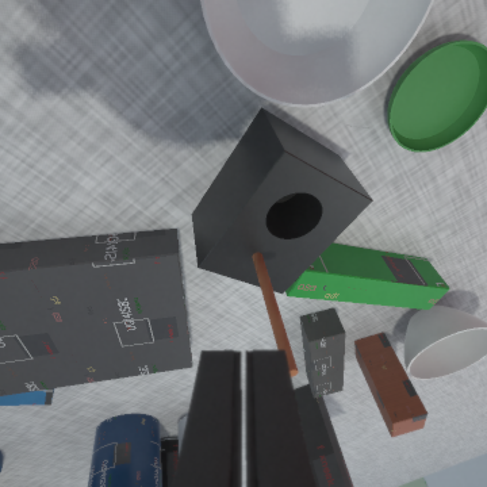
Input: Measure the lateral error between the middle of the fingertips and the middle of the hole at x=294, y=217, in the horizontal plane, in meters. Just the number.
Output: 0.049
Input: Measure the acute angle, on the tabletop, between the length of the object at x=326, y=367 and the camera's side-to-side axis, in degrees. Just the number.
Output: 80
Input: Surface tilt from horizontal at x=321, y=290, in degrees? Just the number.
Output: 0
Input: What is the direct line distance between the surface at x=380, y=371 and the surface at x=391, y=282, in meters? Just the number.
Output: 0.134
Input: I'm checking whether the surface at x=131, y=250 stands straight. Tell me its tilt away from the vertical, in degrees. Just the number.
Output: 1
